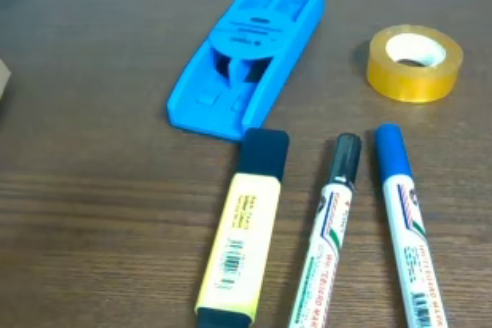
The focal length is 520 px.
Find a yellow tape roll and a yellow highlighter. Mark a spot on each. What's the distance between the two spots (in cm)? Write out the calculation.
Yellow tape roll: at (406, 45), depth ≈ 32.6 cm
Yellow highlighter: at (233, 279), depth ≈ 22.1 cm
Offset in the image plane ≈ 17.1 cm
Depth offset = 32.6 - 22.1 = 10.5 cm
Distance = sqrt(offset in the image plane^2 + depth offset^2) = sqrt(17.1^2 + 10.5^2) = 20.1 cm
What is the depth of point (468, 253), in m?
0.245
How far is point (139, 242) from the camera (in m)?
0.260
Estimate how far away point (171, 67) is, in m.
0.351
